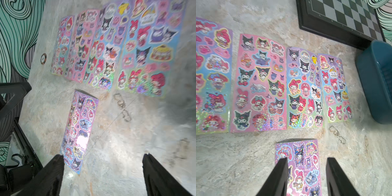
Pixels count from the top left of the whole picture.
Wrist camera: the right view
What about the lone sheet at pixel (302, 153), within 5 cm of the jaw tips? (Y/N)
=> N
